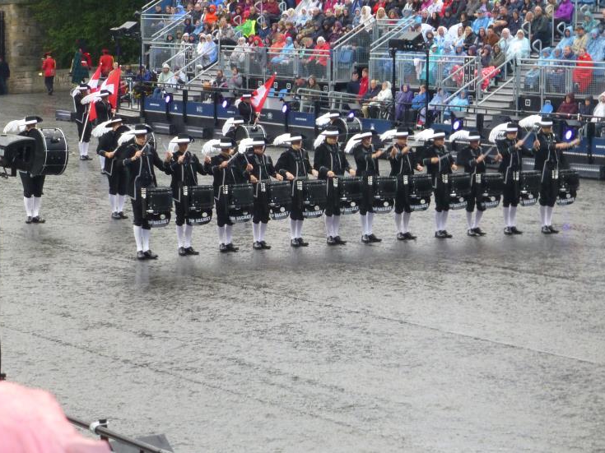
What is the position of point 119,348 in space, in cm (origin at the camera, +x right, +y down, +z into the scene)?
(-181, 122, 1172)

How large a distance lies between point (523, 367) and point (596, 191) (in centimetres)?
1259

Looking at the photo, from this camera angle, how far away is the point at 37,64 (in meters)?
47.6

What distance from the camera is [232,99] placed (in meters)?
32.7

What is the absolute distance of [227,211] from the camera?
1689 cm

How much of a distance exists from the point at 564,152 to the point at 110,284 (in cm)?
1309

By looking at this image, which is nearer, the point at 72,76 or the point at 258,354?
the point at 258,354

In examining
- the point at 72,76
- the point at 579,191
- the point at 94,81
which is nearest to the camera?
the point at 579,191

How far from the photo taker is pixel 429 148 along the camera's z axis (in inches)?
735

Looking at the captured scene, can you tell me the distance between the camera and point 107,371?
10.9m

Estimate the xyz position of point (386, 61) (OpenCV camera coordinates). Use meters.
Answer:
(2.19, -4.32, 30.71)

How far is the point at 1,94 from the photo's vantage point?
44.0 meters

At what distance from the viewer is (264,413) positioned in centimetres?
942

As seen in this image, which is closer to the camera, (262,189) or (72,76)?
(262,189)

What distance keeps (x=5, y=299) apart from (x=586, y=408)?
7.45 meters

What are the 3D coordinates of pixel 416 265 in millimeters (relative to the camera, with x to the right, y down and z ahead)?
(1562, 532, 16158)

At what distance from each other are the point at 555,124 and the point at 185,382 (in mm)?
16803

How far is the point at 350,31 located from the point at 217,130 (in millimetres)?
4705

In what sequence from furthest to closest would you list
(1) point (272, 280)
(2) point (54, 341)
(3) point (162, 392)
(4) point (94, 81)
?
(4) point (94, 81) > (1) point (272, 280) > (2) point (54, 341) > (3) point (162, 392)

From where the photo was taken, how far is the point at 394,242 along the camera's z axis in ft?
59.0

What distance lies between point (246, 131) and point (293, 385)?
10.9 metres

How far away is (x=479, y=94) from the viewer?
28867 mm

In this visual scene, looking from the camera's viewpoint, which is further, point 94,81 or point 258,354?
point 94,81
